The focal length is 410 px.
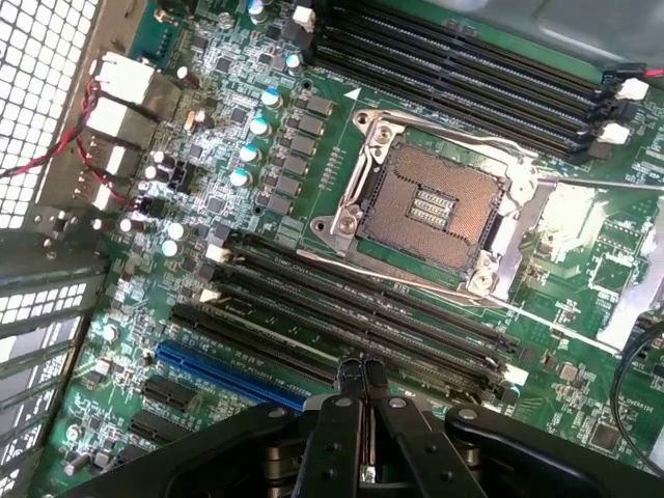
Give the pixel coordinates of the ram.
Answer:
[275,334]

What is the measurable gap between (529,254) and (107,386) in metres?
0.225

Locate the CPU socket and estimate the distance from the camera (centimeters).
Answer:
[436, 202], 19.7 centimeters

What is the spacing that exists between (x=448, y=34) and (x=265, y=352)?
6.89 inches

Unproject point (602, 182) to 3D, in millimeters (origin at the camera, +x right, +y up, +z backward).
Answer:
(127, 34, -190)

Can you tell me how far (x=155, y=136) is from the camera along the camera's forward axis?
0.207 metres

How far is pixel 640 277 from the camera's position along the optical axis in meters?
0.191

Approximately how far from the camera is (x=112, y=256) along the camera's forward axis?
0.212 m

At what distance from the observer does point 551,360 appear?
0.641ft

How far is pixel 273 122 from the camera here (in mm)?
202

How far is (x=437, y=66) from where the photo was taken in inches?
7.62

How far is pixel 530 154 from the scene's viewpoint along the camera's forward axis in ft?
0.611

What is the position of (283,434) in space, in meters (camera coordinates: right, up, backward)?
(-0.011, -0.043, -0.097)

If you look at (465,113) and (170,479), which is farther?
(465,113)

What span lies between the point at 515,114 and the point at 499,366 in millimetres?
117

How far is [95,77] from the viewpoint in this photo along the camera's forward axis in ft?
0.581

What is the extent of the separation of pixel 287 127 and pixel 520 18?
0.117m

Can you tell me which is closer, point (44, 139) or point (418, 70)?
point (44, 139)

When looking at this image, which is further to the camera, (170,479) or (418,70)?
(418,70)
